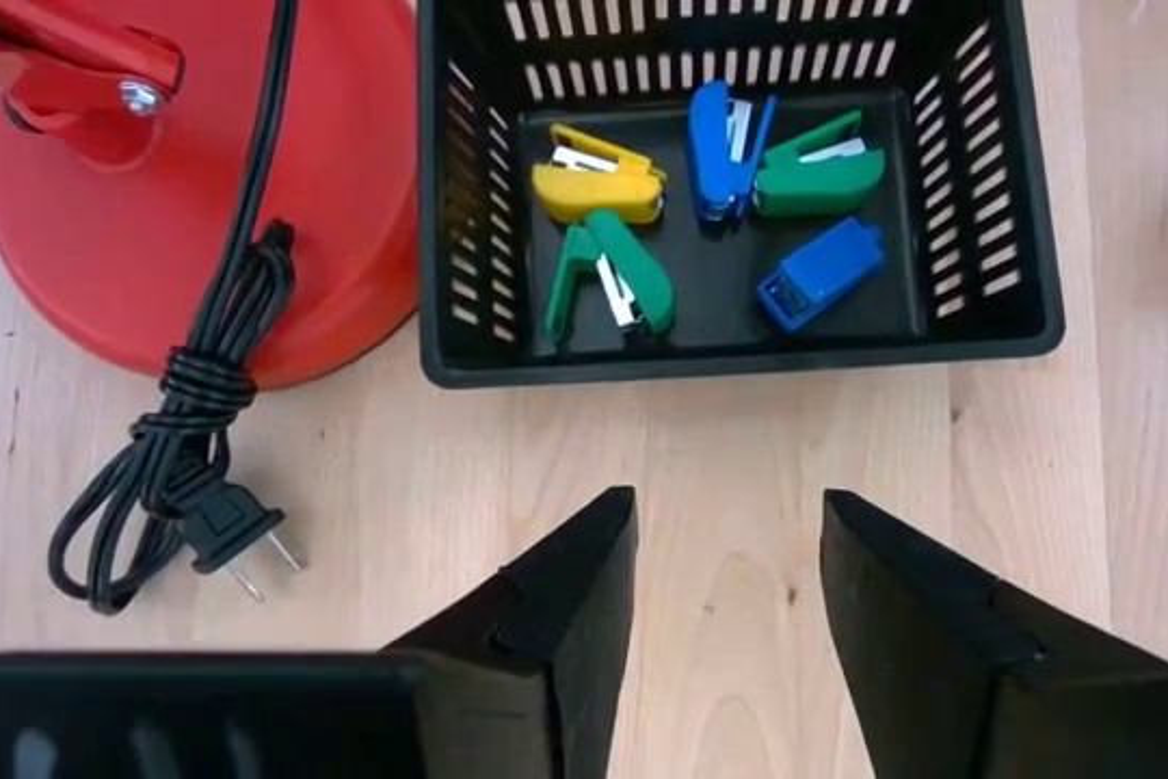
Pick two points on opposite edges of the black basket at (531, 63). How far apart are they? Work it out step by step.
True size ≈ 15.6 cm
Edge pixels: (419, 193), (1042, 189)
Apparent size = √((1042 − 419)² + (193 − 189)²) = 623 px
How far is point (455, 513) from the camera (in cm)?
22.0
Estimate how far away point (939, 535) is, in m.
0.216
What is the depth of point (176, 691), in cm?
3.5
